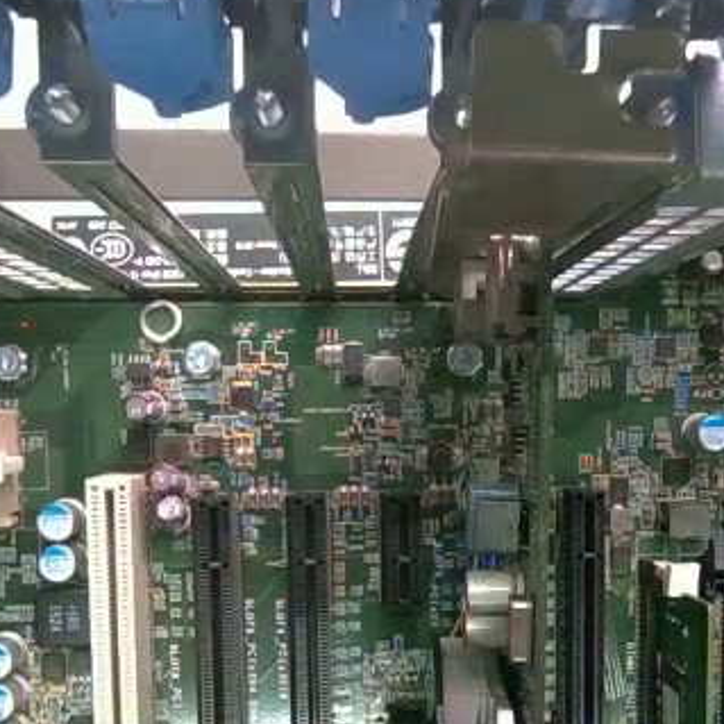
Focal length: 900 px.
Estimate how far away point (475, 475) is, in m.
0.20
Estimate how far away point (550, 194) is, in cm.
10.8
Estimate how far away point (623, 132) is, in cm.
9.4
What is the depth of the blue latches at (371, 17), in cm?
7.9
